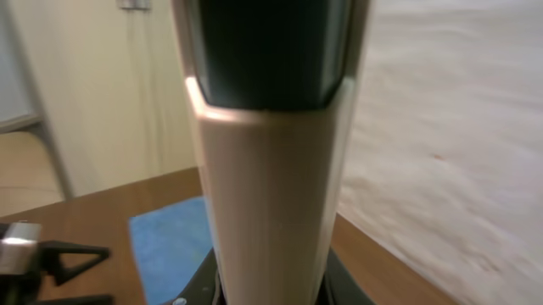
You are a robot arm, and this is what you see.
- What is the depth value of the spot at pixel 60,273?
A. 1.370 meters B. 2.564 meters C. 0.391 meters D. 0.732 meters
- C. 0.391 meters
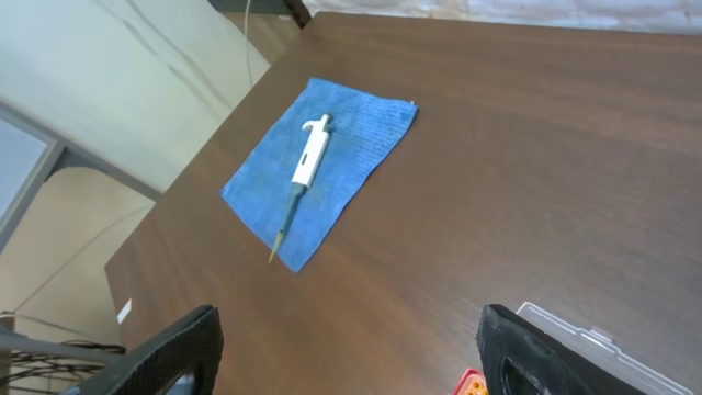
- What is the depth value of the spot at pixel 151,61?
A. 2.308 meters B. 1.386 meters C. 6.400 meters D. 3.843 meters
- B. 1.386 meters
